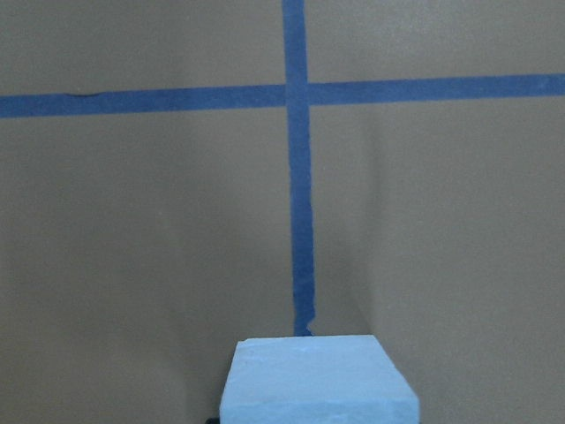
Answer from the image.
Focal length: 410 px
Looking through the camera, point [30, 34] is about 18.0 cm away.
Looking through the camera, point [315, 314] is about 18.3 cm away.
Looking through the camera, point [101, 49] is about 18.0 cm away.
Looking through the camera, point [231, 109] is about 18.1 cm away.
Looking through the camera, point [332, 299] is about 18.3 cm away.
Looking through the camera, point [252, 281] is about 18.3 cm away.
